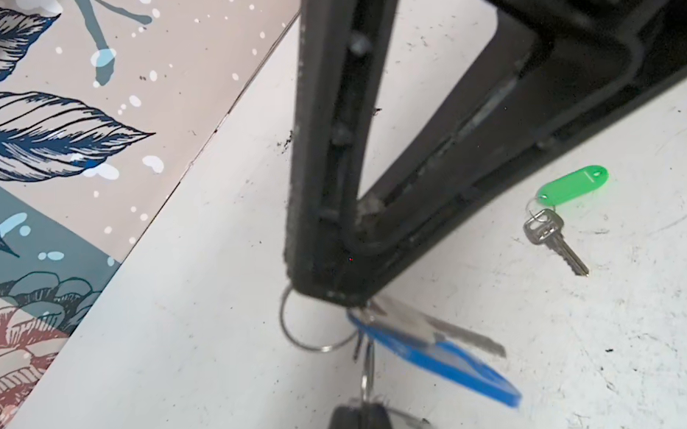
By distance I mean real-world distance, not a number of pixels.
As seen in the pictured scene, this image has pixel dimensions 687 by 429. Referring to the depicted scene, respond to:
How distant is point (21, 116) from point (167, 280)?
22.7cm

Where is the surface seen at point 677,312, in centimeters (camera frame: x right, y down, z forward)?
(18.6, 4.9, 28.1)

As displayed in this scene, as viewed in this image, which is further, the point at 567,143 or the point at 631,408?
the point at 631,408

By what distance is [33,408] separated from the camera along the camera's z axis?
1.722ft

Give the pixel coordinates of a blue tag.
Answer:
(448, 365)

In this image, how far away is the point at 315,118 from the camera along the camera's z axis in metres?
0.073

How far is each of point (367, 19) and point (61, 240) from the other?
60.5 centimetres

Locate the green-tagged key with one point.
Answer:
[573, 185]

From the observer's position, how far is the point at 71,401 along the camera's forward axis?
501 mm

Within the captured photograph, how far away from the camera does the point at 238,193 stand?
1.802 ft

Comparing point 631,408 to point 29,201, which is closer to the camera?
point 631,408

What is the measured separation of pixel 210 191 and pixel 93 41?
0.212 metres

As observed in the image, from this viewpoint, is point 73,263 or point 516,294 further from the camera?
point 73,263

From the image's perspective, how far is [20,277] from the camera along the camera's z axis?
552mm

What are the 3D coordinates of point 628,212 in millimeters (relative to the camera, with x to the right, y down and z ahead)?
(186, -3, 322)

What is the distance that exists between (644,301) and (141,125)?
558 mm

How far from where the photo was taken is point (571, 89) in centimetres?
8.0

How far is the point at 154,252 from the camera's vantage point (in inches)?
22.38

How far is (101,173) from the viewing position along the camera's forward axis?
59.5 cm
